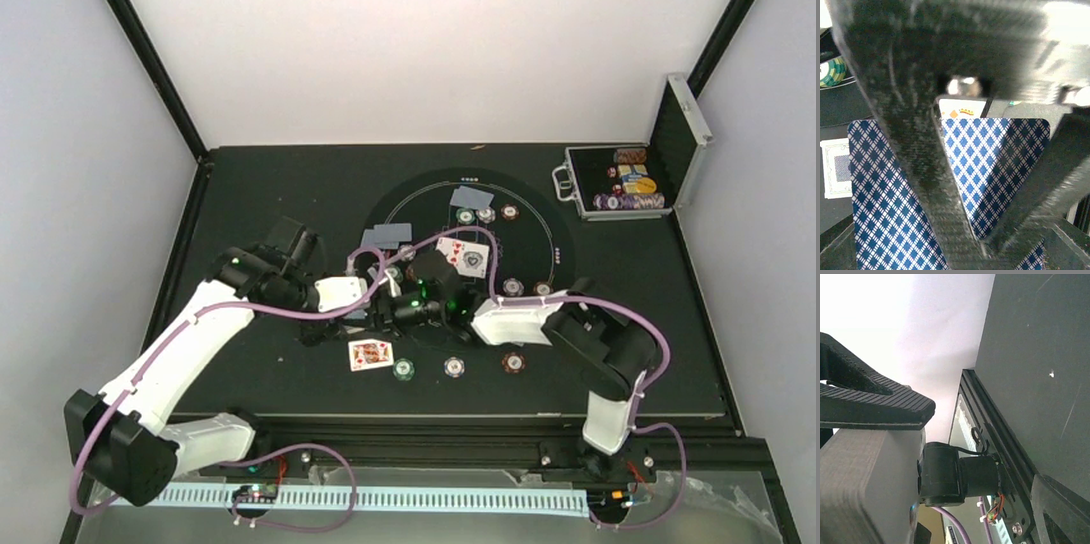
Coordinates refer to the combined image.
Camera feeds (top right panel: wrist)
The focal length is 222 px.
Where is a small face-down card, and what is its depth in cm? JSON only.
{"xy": [839, 169], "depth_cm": 23.9}
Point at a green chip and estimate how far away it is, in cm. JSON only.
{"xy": [824, 72], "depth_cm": 24.1}
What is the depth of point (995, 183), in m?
0.07
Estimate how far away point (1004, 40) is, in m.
0.04
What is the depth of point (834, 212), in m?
0.26
